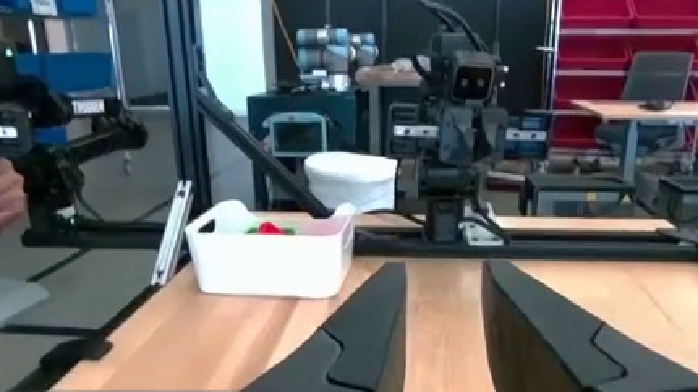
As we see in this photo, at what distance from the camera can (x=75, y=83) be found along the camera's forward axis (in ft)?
12.006

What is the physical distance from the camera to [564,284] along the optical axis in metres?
0.646

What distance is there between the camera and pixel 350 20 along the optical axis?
3831mm

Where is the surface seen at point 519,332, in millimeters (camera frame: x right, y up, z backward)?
(26, -21, -78)

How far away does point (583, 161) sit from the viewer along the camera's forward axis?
353.4 cm

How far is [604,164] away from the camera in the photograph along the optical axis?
3516 mm

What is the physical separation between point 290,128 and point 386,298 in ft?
8.889

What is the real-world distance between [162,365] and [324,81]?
241.2 cm

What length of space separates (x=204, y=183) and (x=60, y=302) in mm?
2094

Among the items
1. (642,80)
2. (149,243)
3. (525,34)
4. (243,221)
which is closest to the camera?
(243,221)

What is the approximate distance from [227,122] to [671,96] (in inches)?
140.00

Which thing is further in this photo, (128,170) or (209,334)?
(128,170)

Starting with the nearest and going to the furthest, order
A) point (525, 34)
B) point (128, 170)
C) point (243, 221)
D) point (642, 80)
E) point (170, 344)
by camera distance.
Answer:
point (170, 344) < point (243, 221) < point (642, 80) < point (525, 34) < point (128, 170)

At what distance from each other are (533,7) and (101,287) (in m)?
3.274

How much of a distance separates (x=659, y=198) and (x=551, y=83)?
1.569m

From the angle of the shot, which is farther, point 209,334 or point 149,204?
point 149,204

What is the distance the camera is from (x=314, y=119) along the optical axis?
2.706m

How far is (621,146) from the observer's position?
3.311m

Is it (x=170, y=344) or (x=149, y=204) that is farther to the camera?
(x=149, y=204)

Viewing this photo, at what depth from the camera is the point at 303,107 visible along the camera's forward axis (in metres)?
2.768

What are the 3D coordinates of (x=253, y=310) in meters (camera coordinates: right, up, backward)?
(-0.109, -0.132, -0.616)

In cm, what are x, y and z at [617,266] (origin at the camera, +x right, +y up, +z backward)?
(36.8, -9.7, -68.8)

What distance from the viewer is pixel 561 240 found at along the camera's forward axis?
0.744 metres
